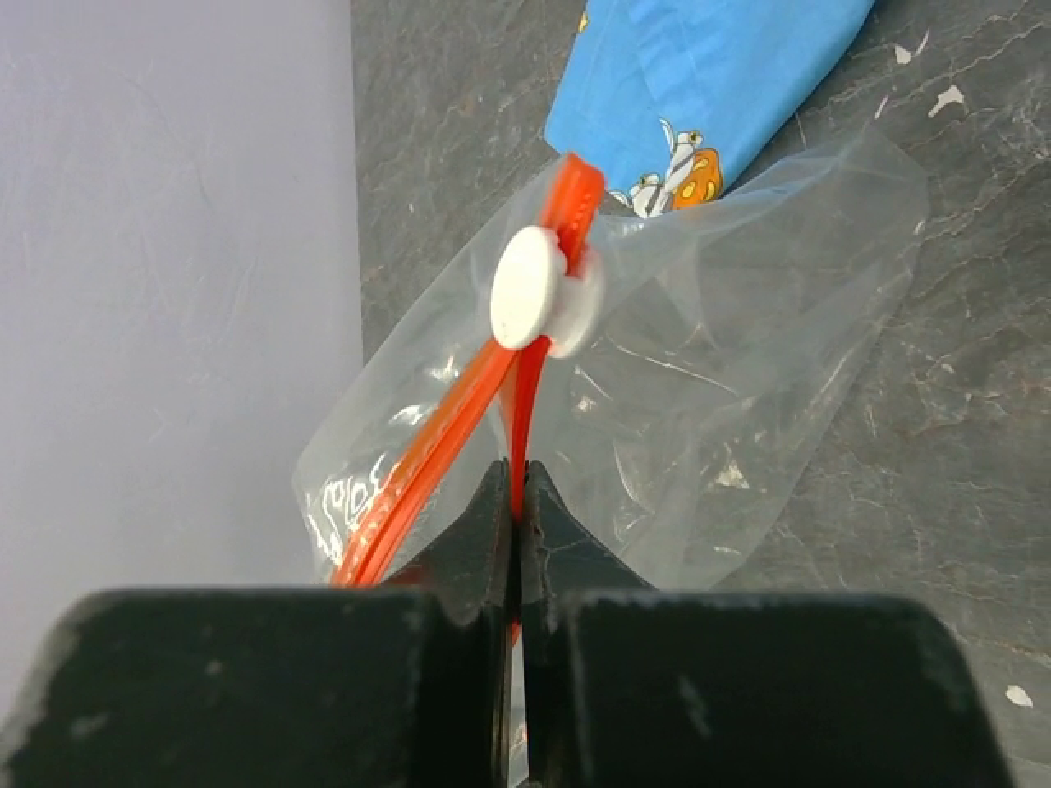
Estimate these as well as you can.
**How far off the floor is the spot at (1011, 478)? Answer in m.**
0.000

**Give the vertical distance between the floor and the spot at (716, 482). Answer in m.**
0.023

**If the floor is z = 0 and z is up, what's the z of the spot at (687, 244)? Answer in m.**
0.043

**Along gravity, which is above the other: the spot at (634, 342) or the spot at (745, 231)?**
spot at (634, 342)

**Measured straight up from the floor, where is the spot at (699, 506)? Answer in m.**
0.026

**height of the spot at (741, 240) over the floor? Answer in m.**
0.029

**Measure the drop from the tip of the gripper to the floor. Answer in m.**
0.167

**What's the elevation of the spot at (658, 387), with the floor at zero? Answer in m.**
0.046

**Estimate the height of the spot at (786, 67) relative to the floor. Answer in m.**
0.015

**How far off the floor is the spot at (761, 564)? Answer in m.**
0.000

